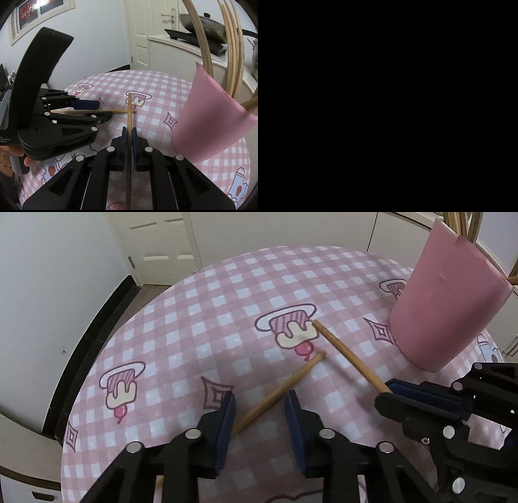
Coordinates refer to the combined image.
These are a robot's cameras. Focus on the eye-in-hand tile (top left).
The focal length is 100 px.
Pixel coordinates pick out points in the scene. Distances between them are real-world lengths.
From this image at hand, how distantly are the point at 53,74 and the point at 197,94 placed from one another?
5.216 feet

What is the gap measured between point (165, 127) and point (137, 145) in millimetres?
78

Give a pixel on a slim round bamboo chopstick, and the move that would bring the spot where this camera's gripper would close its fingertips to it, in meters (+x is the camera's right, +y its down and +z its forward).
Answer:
(129, 110), offset (0.000, -0.029, 0.021)

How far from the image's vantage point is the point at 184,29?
1.795ft

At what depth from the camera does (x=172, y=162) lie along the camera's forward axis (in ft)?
0.216

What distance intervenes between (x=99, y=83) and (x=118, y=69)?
58.14 inches

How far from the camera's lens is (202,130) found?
2.57 inches

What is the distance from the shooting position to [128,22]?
1071 millimetres

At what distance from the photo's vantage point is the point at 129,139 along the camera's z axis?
11.3 centimetres

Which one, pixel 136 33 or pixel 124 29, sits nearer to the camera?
pixel 136 33

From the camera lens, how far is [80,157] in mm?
64

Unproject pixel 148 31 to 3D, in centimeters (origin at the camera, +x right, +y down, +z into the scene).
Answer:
(23.5, -85.7, 90.8)

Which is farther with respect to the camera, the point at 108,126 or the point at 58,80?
the point at 58,80

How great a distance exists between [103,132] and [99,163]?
93 mm

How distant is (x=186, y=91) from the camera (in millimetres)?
197

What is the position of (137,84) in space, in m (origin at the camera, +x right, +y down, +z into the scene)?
(0.021, -0.048, 0.229)

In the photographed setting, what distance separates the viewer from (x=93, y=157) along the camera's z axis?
0.071 meters

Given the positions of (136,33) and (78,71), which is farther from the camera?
(78,71)
